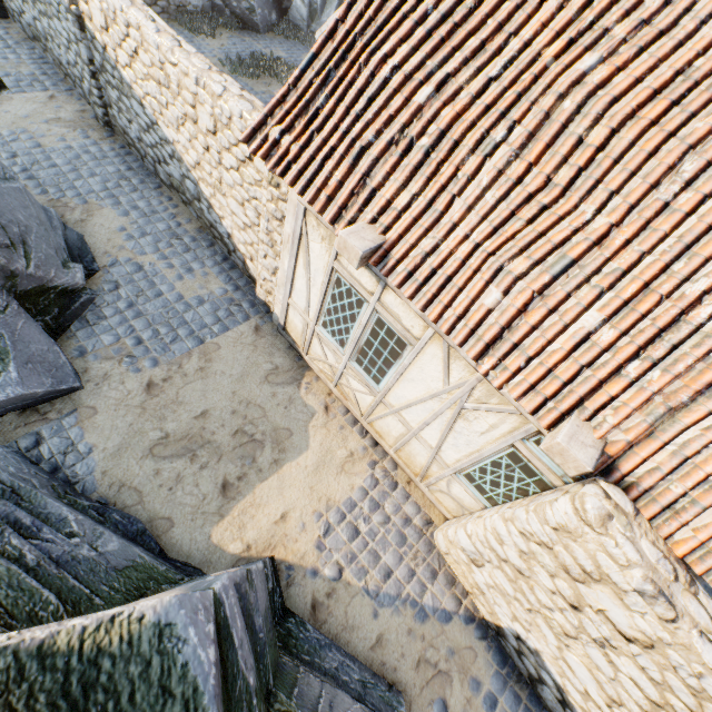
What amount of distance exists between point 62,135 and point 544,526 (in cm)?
1154

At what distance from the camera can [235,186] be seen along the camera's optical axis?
19.3 feet

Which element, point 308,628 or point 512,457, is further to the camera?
point 308,628

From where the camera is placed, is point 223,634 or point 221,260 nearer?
point 223,634

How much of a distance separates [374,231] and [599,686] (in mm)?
5471

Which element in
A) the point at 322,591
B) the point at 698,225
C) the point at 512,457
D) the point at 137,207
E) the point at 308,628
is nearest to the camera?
the point at 698,225

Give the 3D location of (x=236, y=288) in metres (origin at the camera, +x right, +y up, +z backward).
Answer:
(-2.35, 1.32, -7.00)

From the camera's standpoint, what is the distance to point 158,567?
12.8 feet

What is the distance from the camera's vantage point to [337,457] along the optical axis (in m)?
5.79

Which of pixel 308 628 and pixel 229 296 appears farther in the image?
pixel 229 296

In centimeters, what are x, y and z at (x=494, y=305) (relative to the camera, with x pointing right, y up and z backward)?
(140, 51, -361)

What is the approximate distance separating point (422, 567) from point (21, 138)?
11394 millimetres

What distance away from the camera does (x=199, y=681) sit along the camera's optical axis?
85.8 inches

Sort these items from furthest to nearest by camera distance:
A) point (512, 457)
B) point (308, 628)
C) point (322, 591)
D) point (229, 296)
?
point (229, 296) > point (322, 591) > point (308, 628) > point (512, 457)

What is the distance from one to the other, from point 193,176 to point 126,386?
4.17 m

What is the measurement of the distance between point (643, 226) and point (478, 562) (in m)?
4.31

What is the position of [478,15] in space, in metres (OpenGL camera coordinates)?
(1.28, 3.56, -3.72)

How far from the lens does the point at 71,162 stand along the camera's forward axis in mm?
7551

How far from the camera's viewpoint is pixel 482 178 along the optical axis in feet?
12.1

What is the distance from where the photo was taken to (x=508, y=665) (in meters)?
4.92

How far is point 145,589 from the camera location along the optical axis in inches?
140

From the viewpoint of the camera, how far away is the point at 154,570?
384 cm

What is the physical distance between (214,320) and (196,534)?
3.52m
